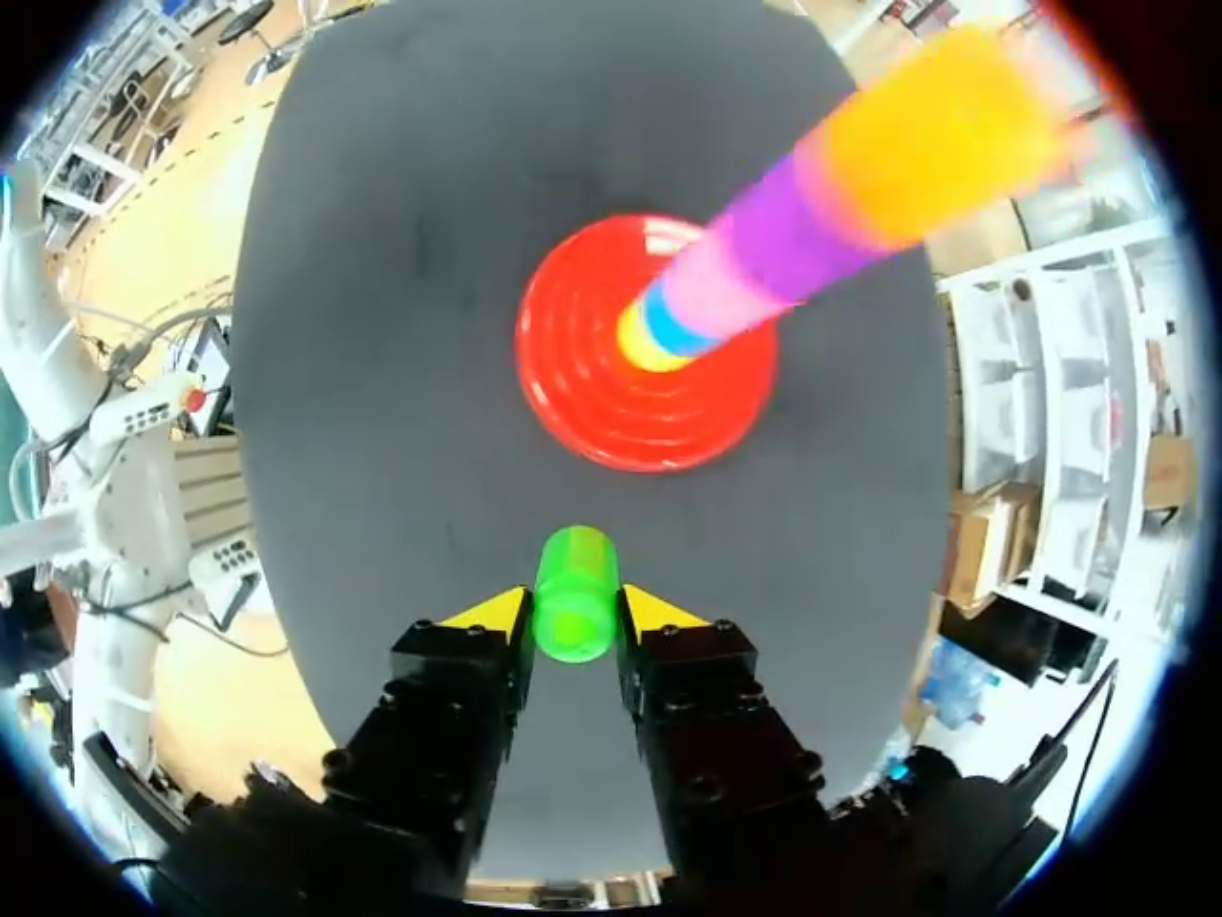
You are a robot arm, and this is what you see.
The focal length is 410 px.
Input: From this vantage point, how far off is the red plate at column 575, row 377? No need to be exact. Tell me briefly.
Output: Estimated at 24 cm.
